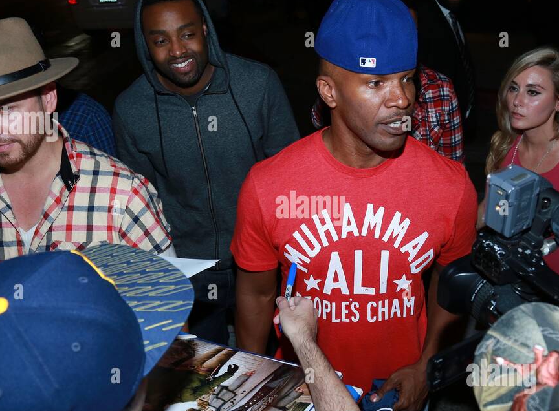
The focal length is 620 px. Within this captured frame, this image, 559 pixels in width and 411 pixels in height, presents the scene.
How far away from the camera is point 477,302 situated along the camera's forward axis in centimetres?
174

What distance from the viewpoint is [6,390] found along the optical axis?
1.28m

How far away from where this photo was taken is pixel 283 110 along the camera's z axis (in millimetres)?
3478

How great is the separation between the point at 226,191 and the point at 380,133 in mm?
1220

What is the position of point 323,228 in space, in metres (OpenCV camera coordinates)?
(0.17, 0.09, 2.41)

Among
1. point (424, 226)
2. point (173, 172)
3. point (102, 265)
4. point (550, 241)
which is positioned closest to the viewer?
point (550, 241)

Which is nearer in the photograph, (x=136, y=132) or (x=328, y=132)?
(x=328, y=132)

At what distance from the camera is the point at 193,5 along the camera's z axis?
3.39m

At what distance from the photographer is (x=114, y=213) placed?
258 centimetres

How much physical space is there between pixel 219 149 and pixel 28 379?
2.14m

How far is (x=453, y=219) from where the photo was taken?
2.43 meters

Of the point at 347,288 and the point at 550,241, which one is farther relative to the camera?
the point at 347,288

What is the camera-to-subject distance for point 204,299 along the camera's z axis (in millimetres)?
3393

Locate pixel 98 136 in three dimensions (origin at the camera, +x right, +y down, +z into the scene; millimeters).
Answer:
(-1039, -393, 3619)

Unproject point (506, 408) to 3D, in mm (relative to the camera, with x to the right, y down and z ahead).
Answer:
(503, 448, 1316)

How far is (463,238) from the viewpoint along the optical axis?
2.48 m

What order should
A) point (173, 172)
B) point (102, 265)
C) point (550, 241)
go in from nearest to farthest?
point (550, 241) < point (102, 265) < point (173, 172)

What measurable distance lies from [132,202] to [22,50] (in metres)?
0.76

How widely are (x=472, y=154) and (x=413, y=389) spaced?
19.5 ft

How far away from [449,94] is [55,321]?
3013 millimetres

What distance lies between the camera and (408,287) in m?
2.47

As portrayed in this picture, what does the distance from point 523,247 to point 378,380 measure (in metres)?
1.17

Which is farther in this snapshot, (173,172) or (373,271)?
(173,172)
